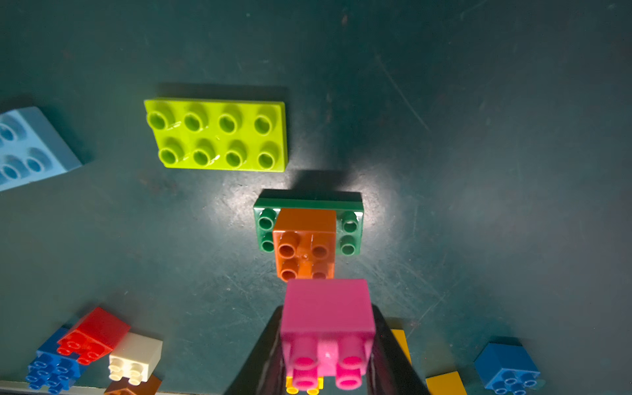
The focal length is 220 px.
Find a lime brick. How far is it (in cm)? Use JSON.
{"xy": [211, 135], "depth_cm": 11.0}
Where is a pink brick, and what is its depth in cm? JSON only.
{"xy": [328, 324], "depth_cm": 7.3}
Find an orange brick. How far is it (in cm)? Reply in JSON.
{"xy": [303, 232], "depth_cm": 11.2}
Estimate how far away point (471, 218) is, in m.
0.14
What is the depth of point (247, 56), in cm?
10.3
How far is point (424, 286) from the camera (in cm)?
16.5
